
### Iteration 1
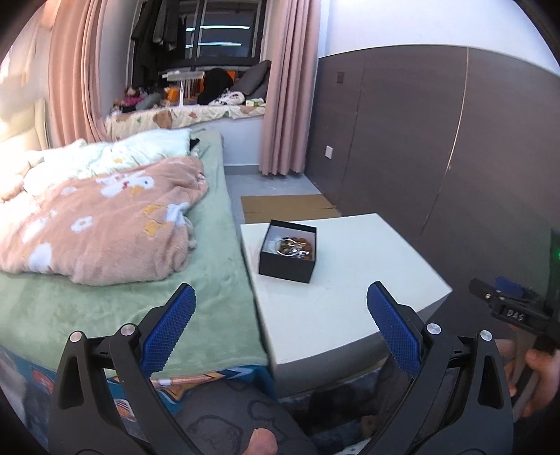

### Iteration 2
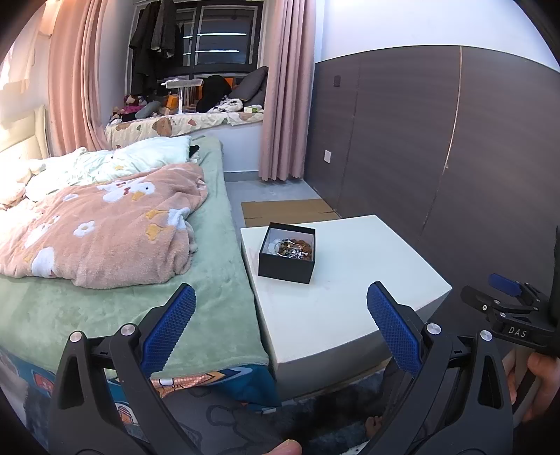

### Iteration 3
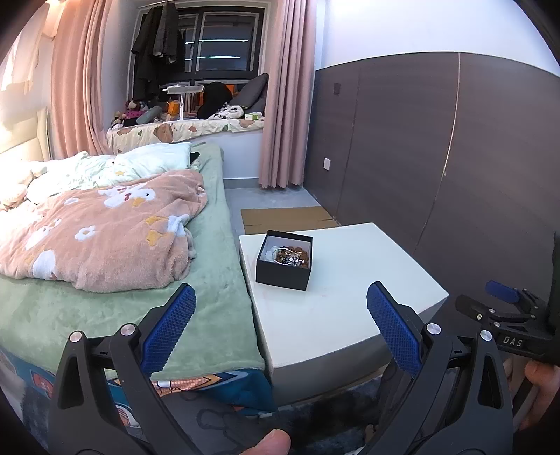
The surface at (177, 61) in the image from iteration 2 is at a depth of 1889 mm.
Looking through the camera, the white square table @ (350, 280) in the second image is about 432 mm away.
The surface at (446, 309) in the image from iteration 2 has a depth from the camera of 683 mm.
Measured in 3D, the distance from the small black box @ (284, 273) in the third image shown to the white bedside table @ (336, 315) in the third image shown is 130 mm.
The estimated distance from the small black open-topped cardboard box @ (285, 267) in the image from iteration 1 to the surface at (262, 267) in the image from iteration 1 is 45 mm.
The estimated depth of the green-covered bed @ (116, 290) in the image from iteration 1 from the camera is 319 mm.
